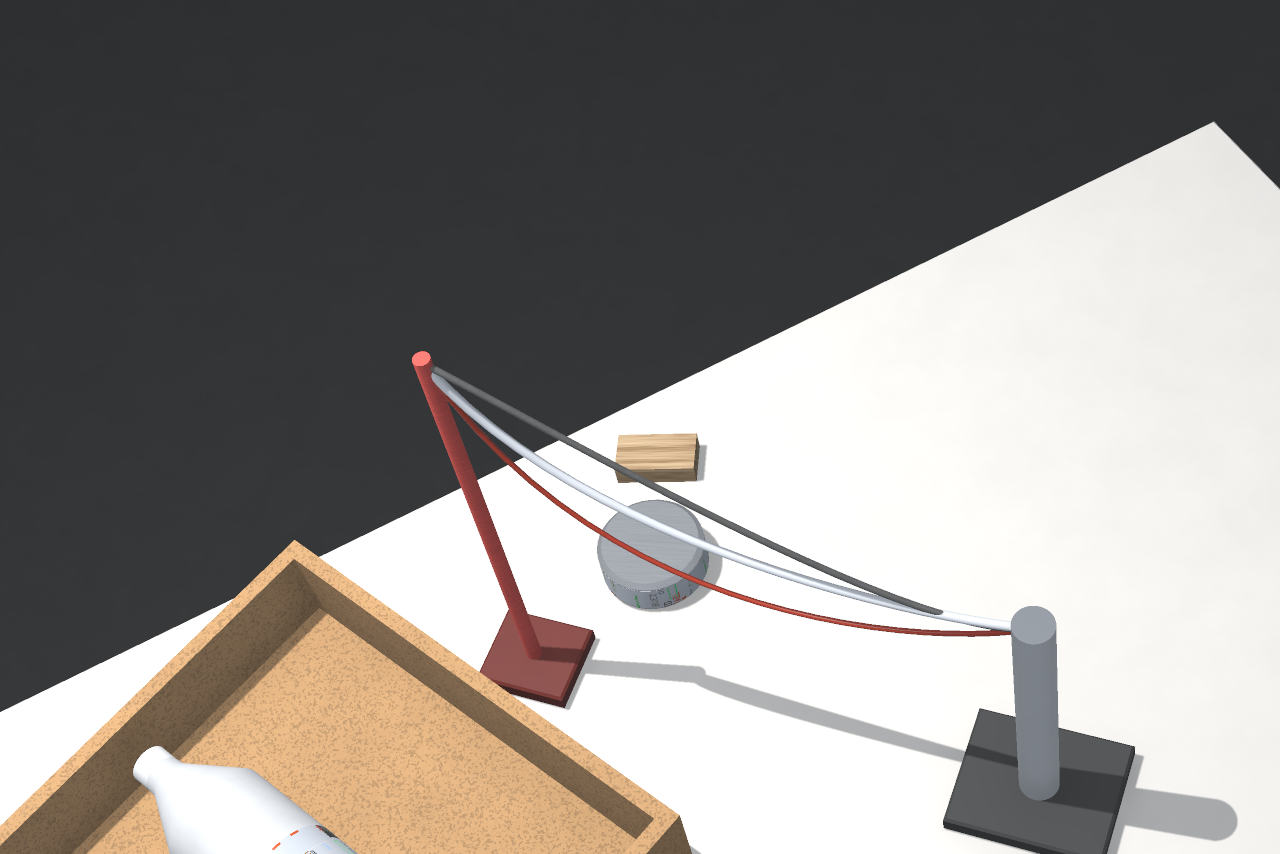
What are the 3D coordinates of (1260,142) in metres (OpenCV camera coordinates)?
(0.861, -0.395, 3.081)

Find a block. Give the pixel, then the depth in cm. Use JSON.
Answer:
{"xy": [659, 457], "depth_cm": 179.8}

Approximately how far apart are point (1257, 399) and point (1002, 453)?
0.675 feet

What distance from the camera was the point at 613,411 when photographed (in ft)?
9.780

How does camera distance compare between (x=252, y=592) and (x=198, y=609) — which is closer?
(x=252, y=592)

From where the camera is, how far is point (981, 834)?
1.569m

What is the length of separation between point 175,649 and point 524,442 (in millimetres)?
1220

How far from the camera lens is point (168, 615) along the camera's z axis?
289.8 cm

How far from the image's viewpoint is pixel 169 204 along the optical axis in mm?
3354

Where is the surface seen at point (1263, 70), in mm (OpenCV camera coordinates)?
(887, -507, 3160)

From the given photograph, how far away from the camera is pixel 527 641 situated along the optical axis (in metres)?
1.685

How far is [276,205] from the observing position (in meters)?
3.316

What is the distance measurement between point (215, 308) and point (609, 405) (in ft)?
2.070

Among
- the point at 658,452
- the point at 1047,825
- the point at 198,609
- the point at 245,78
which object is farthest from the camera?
the point at 245,78

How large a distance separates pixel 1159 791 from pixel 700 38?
2.018m

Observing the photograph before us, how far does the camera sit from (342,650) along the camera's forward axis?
175.4cm

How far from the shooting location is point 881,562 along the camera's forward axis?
5.663 ft

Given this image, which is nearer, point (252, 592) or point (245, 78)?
point (252, 592)
